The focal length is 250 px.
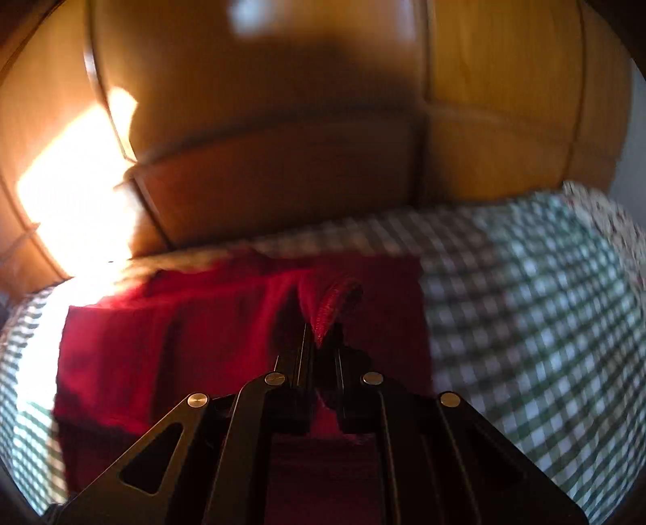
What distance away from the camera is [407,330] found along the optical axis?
17.3 cm

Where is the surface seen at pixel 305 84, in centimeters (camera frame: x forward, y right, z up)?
(21.2, -1.9, 19.8)

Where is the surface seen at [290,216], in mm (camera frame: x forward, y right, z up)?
(331, -44, 73)

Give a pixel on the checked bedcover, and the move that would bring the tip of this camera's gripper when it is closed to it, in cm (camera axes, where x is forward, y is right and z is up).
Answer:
[525, 323], offset (5.4, 19.7, -1.5)

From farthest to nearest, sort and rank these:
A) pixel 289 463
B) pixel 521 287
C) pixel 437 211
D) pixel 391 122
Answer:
pixel 437 211 → pixel 391 122 → pixel 521 287 → pixel 289 463

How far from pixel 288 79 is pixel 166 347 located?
0.279 metres

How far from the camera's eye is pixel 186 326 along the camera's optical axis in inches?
6.84

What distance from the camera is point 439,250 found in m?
0.251

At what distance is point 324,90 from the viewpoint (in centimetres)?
21.9

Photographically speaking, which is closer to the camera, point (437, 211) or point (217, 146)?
point (217, 146)

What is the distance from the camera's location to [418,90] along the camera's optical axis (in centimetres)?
22.0

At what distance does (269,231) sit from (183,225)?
5.08 inches

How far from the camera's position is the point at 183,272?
0.265 meters

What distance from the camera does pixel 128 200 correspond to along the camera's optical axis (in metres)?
0.273

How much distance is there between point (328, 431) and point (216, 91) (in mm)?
323

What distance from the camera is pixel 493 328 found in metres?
0.187

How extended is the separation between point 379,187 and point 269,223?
15.6 centimetres

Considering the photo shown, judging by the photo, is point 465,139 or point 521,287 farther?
point 465,139

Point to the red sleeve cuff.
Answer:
(335, 303)
